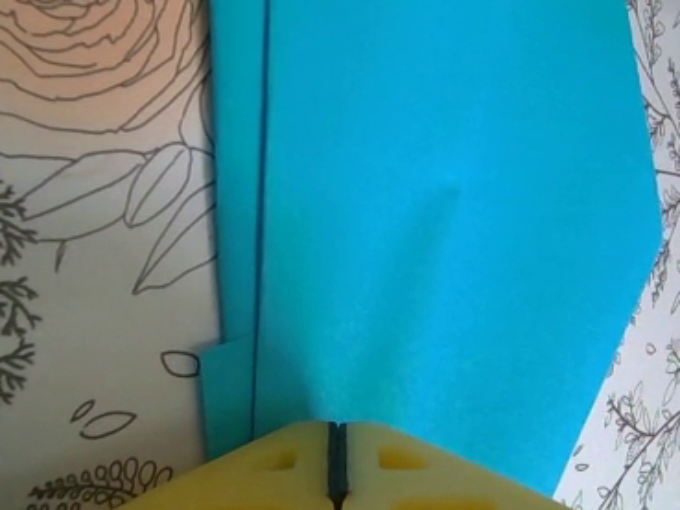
depth from camera for the teal paper at pixel (x=461, y=177)
(in millimetres)
About 111mm.
depth from camera for the spot at pixel (x=601, y=486)
(in millimetres)
About 162mm.
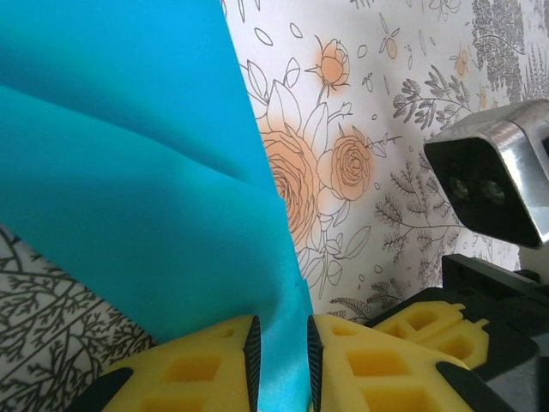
depth from camera for the paper at pixel (x=129, y=172)
(in millimetres)
About 69mm.
depth from camera for the spot at pixel (x=431, y=114)
(in millimetres)
About 185mm.
